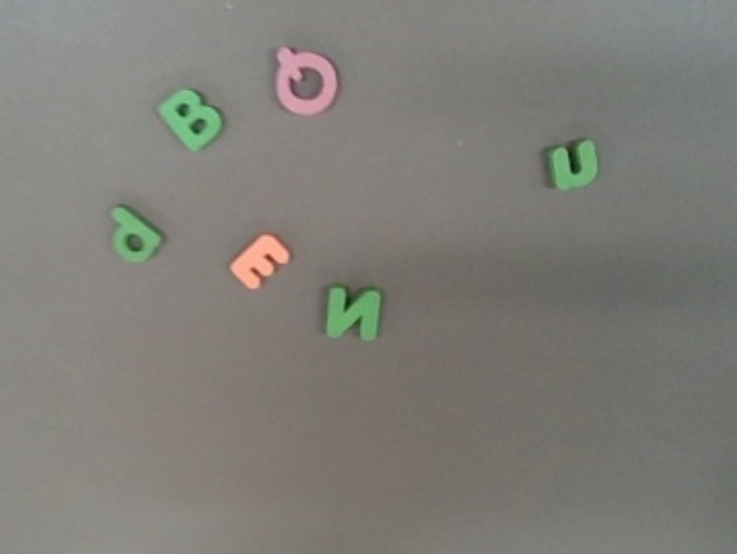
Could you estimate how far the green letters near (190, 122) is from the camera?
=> Looks like 43.9 centimetres.
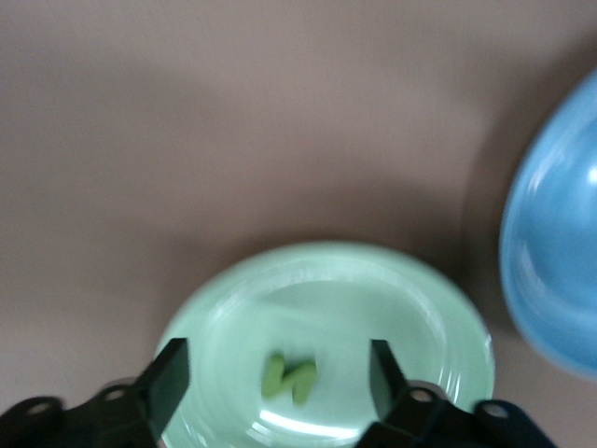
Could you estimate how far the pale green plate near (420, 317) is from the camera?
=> Looks like 21.1 centimetres.
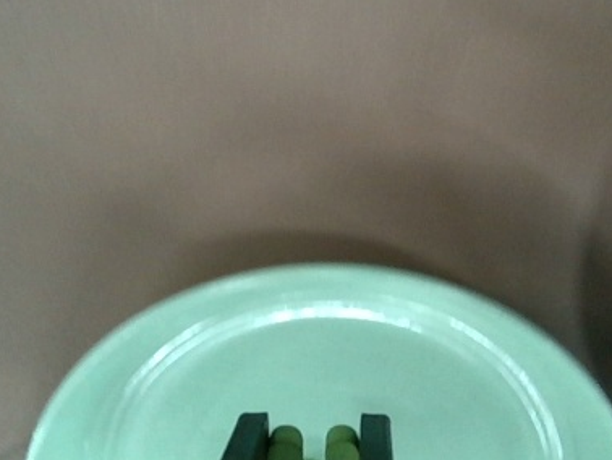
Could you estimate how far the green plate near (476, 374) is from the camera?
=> Looks like 19.8 centimetres.
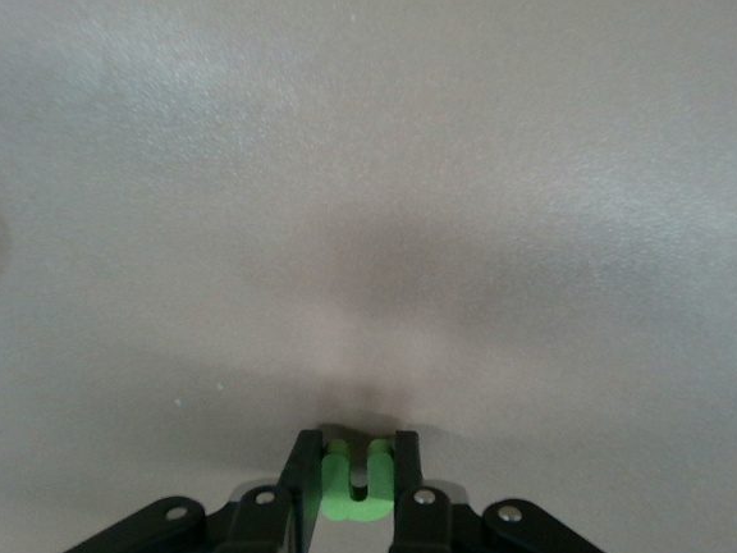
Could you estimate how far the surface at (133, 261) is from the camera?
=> Looks like 15.4 centimetres.
